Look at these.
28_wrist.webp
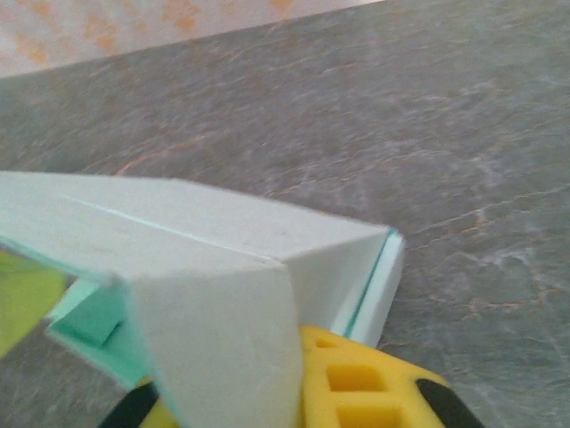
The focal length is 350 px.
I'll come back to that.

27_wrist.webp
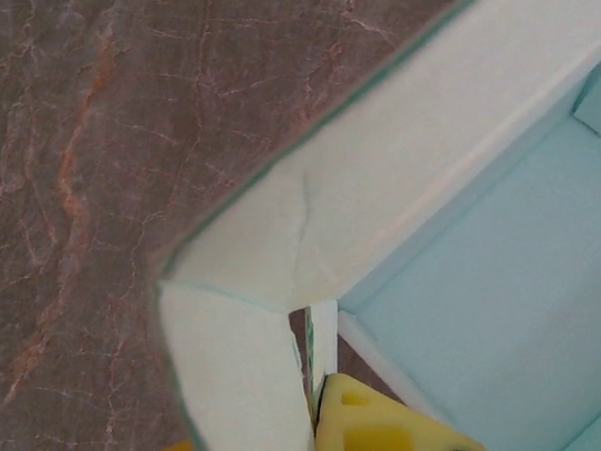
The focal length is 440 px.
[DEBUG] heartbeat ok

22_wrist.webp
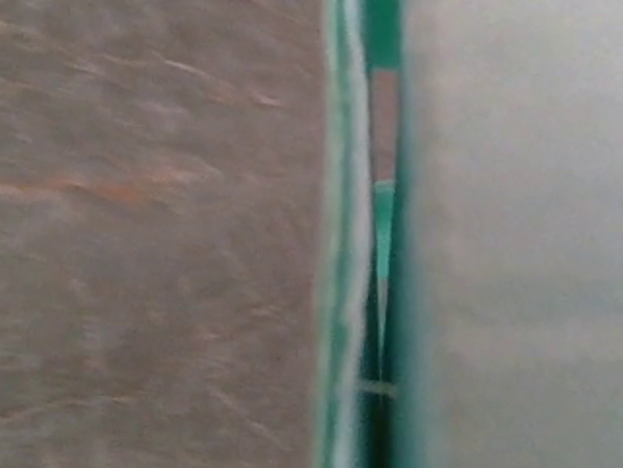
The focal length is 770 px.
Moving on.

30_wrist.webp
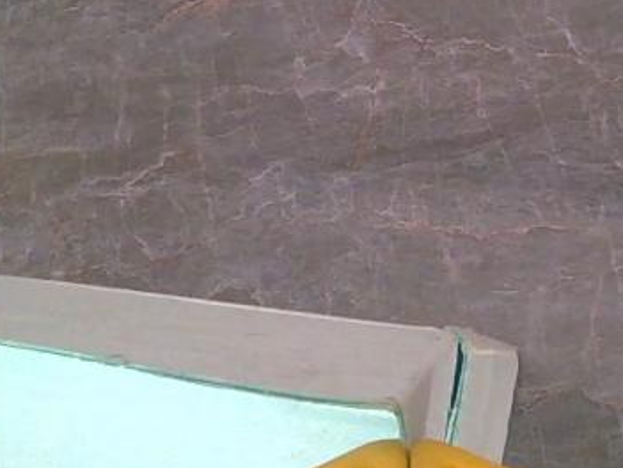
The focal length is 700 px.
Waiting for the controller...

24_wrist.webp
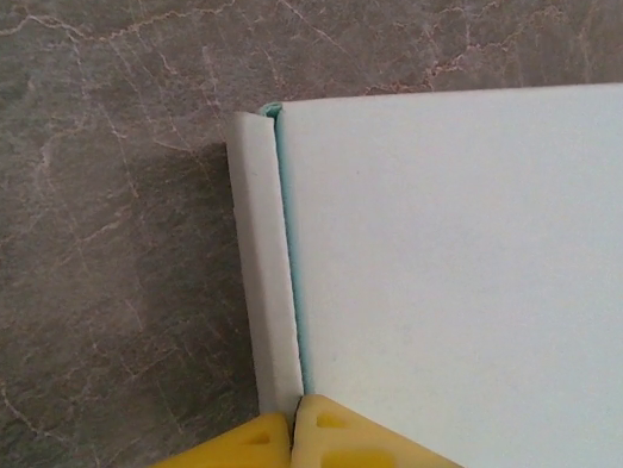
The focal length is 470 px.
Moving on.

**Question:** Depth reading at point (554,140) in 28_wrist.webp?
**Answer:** Estimated at 22.0 centimetres.

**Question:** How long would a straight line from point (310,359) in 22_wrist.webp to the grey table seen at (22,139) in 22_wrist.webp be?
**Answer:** It's about 9.7 centimetres.

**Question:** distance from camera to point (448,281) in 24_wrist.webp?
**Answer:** The depth is 13.5 centimetres.

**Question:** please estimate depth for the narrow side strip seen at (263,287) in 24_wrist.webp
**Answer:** 11.4 centimetres from the camera.

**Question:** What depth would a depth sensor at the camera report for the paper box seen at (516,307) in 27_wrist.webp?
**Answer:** 20.2 centimetres.

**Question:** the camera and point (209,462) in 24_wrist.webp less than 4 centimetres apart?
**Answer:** No.

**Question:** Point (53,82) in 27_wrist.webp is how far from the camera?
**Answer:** Point (53,82) in 27_wrist.webp sits about 20.6 centimetres away.

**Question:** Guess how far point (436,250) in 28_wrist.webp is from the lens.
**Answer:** The camera is 19.2 centimetres from point (436,250) in 28_wrist.webp.

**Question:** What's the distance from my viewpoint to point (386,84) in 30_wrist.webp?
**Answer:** About 25.3 centimetres from the camera.

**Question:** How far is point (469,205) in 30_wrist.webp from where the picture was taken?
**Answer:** I'd say 23.1 centimetres.

